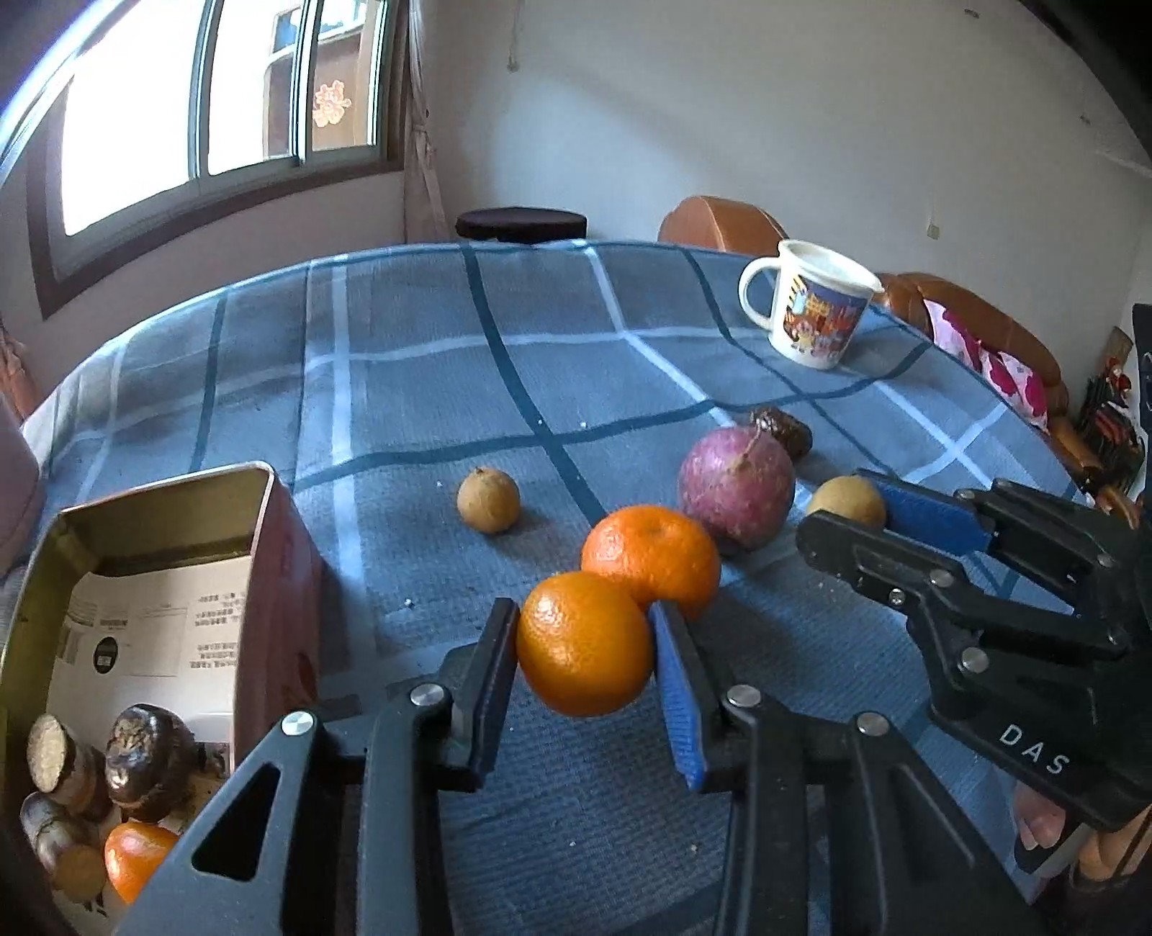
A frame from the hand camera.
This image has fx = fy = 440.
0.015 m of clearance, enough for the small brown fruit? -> nope
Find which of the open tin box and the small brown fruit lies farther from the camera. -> the small brown fruit
